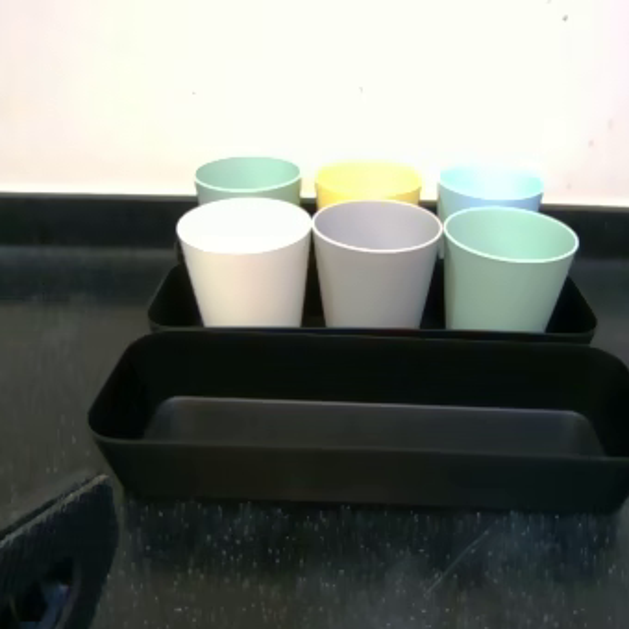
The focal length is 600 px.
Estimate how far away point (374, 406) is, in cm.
35.1
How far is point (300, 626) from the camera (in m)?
0.235
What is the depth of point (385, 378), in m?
0.344
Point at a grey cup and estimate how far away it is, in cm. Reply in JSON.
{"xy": [374, 234], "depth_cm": 37.6}
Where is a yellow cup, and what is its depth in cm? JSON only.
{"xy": [350, 182], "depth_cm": 43.1}
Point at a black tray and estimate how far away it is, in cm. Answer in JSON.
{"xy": [243, 415], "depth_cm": 33.8}
